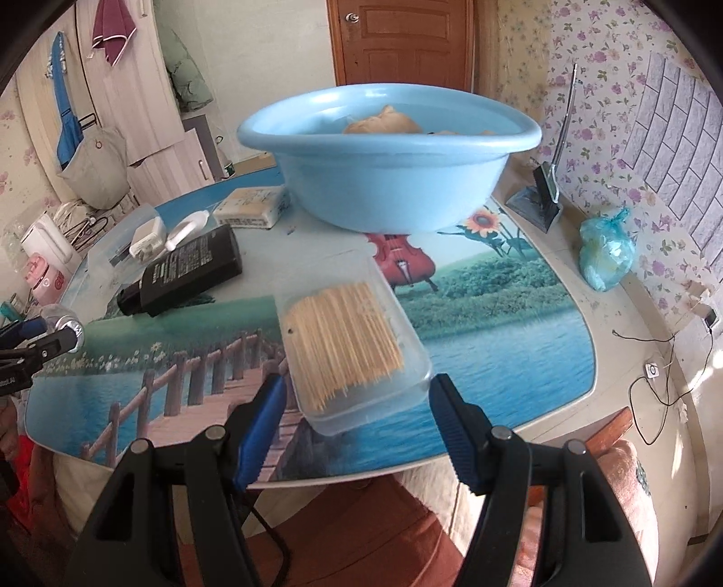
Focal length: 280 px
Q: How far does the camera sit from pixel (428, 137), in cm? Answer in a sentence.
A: From the viewpoint of this photo, pixel (428, 137) is 11.2 cm away.
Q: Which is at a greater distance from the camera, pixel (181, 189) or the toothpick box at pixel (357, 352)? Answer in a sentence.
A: Looking at pixel (181, 189) and the toothpick box at pixel (357, 352), the one further back is pixel (181, 189).
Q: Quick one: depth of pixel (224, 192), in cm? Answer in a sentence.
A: From where the picture was taken, pixel (224, 192) is about 30.0 cm away.
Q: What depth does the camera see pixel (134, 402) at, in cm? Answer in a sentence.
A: Seen from the camera, pixel (134, 402) lies at a depth of 13.8 cm.
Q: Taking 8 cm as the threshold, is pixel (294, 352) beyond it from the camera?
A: Yes.
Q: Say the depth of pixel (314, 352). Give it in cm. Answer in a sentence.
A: Along the camera's viewing axis, pixel (314, 352) is 13.2 cm out.
